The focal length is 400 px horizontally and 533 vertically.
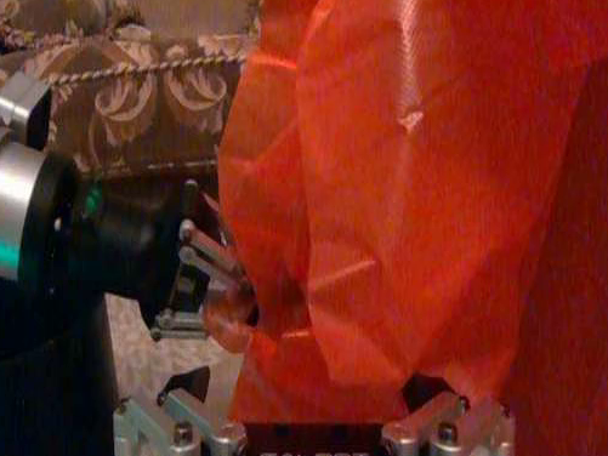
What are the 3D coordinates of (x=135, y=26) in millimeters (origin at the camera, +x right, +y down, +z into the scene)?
(-653, -585, 1502)

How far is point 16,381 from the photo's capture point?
0.36 metres

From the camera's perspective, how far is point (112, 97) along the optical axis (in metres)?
0.83

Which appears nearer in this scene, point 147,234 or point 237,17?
point 147,234

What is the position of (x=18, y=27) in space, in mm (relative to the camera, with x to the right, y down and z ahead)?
(-661, -349, 881)

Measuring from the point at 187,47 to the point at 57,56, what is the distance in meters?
0.29

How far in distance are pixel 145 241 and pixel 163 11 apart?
5.177 feet

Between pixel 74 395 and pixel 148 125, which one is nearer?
pixel 74 395

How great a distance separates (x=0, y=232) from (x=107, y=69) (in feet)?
2.35

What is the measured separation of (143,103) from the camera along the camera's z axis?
2.764 ft

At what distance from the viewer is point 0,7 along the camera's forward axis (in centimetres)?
87.9

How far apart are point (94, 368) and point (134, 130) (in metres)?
0.52

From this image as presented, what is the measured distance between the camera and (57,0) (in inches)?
37.21

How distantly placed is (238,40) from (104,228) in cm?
72.6

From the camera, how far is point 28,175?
0.22m

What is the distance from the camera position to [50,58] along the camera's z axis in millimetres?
837

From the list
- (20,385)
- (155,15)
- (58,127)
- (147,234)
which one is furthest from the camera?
(155,15)

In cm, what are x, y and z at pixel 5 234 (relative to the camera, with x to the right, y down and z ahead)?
(-17.3, 0.3, 21.7)

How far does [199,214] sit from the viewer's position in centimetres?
25.9

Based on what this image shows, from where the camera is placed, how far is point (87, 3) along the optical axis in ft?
3.38

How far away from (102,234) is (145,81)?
0.67 meters

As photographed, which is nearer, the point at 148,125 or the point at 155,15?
the point at 148,125

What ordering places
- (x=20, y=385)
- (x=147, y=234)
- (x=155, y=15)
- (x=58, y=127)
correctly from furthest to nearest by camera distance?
(x=155, y=15) → (x=58, y=127) → (x=20, y=385) → (x=147, y=234)
